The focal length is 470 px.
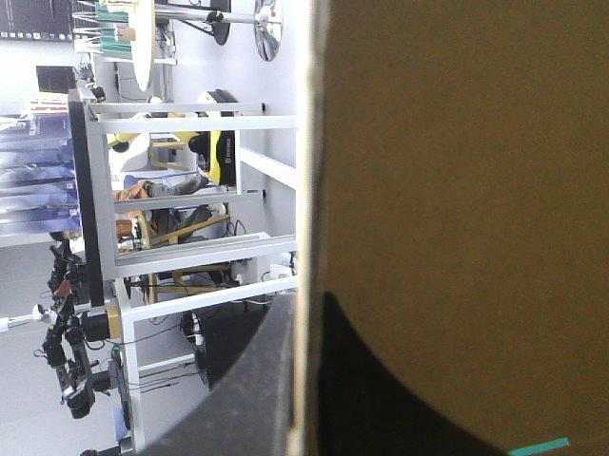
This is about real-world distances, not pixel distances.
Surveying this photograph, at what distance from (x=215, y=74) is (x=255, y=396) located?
14.244 ft

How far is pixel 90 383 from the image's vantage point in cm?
270.7

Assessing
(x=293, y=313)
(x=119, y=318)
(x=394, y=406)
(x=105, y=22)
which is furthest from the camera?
(x=105, y=22)

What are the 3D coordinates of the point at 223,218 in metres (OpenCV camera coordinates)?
(-0.707, 0.122, 4.282)

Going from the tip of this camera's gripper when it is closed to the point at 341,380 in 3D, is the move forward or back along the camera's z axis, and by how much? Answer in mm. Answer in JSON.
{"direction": "back", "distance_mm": 42}

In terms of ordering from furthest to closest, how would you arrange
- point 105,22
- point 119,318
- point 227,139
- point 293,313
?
point 227,139, point 105,22, point 119,318, point 293,313

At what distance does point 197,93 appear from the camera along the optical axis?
4.73m

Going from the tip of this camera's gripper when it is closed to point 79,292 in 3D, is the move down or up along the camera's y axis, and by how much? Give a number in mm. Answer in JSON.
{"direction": "down", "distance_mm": 446}

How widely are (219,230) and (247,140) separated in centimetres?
108.2

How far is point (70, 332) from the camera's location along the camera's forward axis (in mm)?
2532

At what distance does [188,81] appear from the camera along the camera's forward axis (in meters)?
4.98

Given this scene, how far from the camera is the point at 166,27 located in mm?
5269

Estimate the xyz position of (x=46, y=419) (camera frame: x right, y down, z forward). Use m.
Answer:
(-1.607, 1.360, 3.000)

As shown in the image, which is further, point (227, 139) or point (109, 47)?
point (227, 139)

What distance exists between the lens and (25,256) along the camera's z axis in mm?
3904

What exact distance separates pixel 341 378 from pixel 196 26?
4.51 m

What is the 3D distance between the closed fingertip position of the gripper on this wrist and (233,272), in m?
3.94

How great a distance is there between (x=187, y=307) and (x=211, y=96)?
2275 mm

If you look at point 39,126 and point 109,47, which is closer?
point 39,126

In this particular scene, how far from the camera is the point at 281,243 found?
263.4 cm

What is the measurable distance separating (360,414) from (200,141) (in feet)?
14.01

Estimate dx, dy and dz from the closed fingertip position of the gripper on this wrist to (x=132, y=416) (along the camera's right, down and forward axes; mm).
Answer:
(-827, 1013, 2215)

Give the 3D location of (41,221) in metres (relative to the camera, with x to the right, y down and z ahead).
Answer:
(-1.322, 0.088, 2.423)

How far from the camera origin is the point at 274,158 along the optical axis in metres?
3.25

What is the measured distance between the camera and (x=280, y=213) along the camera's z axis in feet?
10.61

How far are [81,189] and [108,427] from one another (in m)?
1.86

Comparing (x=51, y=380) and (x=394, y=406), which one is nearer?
(x=394, y=406)
